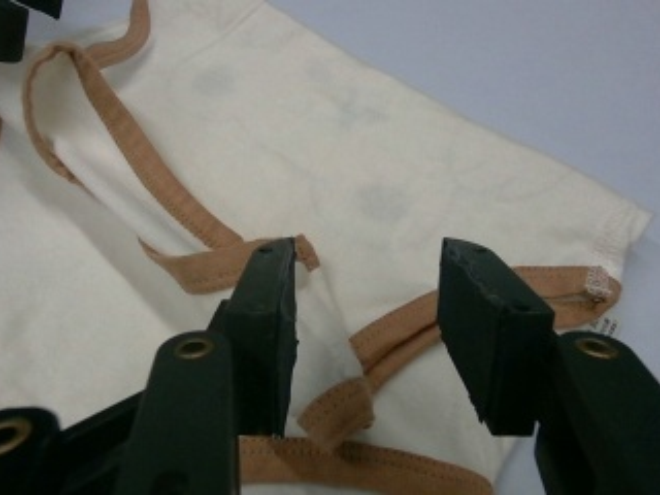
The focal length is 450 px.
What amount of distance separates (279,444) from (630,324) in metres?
0.129

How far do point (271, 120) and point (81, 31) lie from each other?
0.455 ft

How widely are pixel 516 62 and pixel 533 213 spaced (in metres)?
0.108

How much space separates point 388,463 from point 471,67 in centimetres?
20.8

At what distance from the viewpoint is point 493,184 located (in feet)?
0.639

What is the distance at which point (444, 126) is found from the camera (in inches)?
8.48

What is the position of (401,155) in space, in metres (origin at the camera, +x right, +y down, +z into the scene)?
(0.032, -0.042, 0.203)

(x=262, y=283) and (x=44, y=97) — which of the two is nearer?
(x=262, y=283)

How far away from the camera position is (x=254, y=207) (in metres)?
0.186

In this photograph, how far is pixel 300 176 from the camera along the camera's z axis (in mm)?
195

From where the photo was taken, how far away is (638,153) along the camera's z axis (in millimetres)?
207

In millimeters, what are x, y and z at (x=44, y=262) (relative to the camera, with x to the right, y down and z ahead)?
(-106, 6, 166)

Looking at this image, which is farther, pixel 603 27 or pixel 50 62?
pixel 603 27

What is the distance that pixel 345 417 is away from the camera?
116 millimetres

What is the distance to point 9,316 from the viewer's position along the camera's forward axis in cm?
15.2

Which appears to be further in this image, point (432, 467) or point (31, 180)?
point (31, 180)

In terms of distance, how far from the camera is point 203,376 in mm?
61
